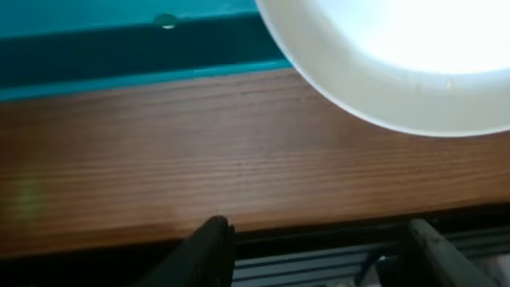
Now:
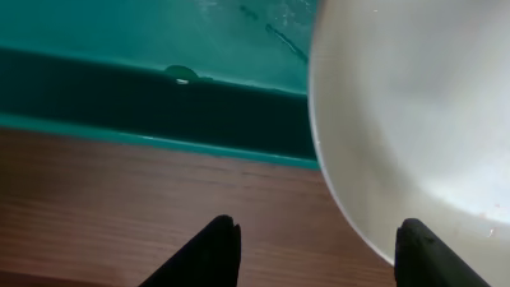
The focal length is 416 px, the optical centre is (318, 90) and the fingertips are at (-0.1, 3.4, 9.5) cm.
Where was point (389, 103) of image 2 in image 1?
out of view
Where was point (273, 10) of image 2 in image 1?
out of view
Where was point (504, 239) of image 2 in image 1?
[461, 86]
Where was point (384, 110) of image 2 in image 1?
out of view
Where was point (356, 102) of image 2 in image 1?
[302, 0]
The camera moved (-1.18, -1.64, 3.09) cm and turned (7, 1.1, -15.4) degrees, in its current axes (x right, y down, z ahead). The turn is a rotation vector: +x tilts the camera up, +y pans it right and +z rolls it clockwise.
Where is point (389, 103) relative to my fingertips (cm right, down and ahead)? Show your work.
In image 1: out of view, so can't triangulate
Depth: about 11.3 cm
Right of the camera = (x - centre x) * depth / focal length = (389 - 318) * 11.3 / 416 = 1.9 cm
Down from the camera = (y - centre y) * depth / focal length = (103 - 90) * 11.3 / 416 = 0.4 cm
Offset = (right, down, depth) - fingertips = (1.9, 0.4, 11.3) - (-0.1, 3.4, 9.5) = (2.0, -3.0, 1.8) cm
Between the fingers? no
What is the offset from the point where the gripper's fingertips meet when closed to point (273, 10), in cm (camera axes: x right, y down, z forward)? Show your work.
In image 1: out of view, so can't triangulate
Depth: about 10.7 cm
Right of the camera = (x - centre x) * depth / focal length = (273 - 318) * 10.7 / 416 = -1.2 cm
Down from the camera = (y - centre y) * depth / focal length = (10 - 90) * 10.7 / 416 = -2.1 cm
Offset = (right, down, depth) - fingertips = (-1.2, -2.1, 10.7) - (-0.1, 3.4, 9.5) = (-1.1, -5.5, 1.2) cm
Between the fingers? no
